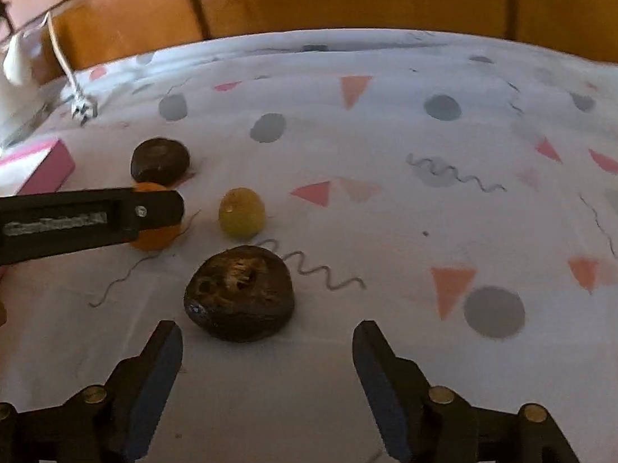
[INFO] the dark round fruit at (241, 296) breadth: 4.7 centimeters
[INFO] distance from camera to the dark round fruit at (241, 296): 13.7 centimeters
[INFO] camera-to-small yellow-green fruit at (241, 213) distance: 17.8 centimeters
